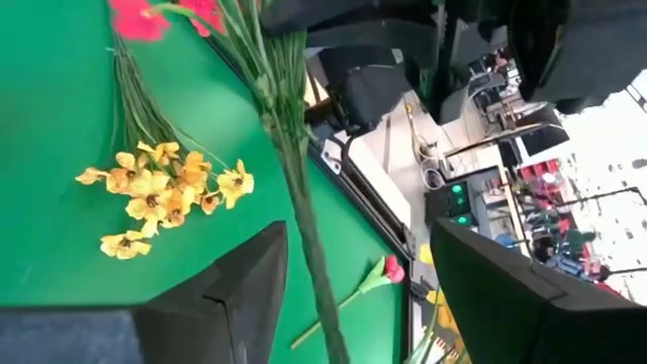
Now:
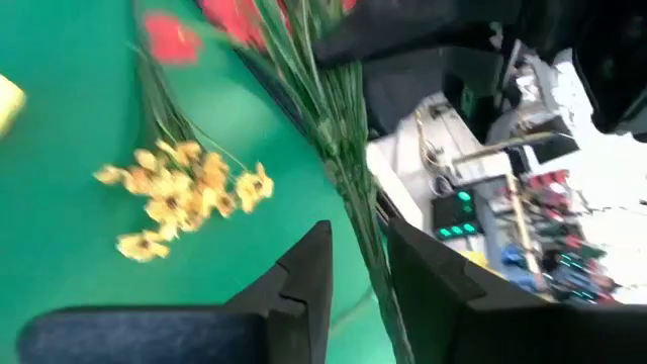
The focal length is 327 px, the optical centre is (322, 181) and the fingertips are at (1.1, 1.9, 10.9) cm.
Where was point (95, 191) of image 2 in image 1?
[78, 194]
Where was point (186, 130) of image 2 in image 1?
[167, 132]
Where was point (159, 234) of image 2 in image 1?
[140, 232]
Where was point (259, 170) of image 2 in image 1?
[239, 167]
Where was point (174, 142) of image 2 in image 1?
[154, 142]
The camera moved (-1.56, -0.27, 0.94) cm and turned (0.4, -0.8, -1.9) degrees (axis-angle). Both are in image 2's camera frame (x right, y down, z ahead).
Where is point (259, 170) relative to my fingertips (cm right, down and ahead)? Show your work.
Match in image 1: (239, 167)
Lens distortion: small
Without the rotation = (239, 167) rotated by (-0.4, 0.8, 1.9) degrees = (244, 167)
Disparity in x = 244 − 259 = -15 px
Pixels from centre = 244 − 322 = -78 px
Depth = (focal length × move right − pixels from centre × move ahead) / disparity = (327 × (-1.56) − (-78) × 0.94) / (-15) = (-510.12 − (-73.32)) / (-15) = -436.8 / (-15) = 29.1 cm
Right of the camera = (x − centre x) × depth / focal length = (259 − 322) × 29.1 / 327 = -5.6 cm
Down from the camera = (y − centre y) × depth / focal length = (170 − 181) × 29.1 / 327 = -1.0 cm
From the fingertips = (right, down, depth) − fingertips = (-5.6, -1.0, 29.1) − (1.1, 1.9, 10.9) = (-6.7, -2.9, 18.2) cm
Would closing now pinch that exact spot? no
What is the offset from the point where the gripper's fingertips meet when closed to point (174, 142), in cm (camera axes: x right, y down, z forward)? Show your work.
Match in image 1: (154, 142)
Lens distortion: small
Without the rotation = (154, 142) rotated by (-0.4, 0.8, 1.9) degrees = (161, 139)
Disparity in x = 161 − 174 = -13 px
Pixels from centre = 161 − 322 = -161 px
Depth = (focal length × move right − pixels from centre × move ahead) / disparity = (327 × (-1.56) − (-161) × 0.94) / (-13) = (-510.12 − (-151.34)) / (-13) = -358.78 / (-13) = 27.6 cm
Right of the camera = (x − centre x) × depth / focal length = (174 − 322) × 27.6 / 327 = -12.5 cm
Down from the camera = (y − centre y) × depth / focal length = (142 − 181) × 27.6 / 327 = -3.3 cm
From the fingertips = (right, down, depth) − fingertips = (-12.5, -3.3, 27.6) − (1.1, 1.9, 10.9) = (-13.6, -5.2, 16.7) cm
Would closing now pinch that exact spot? no
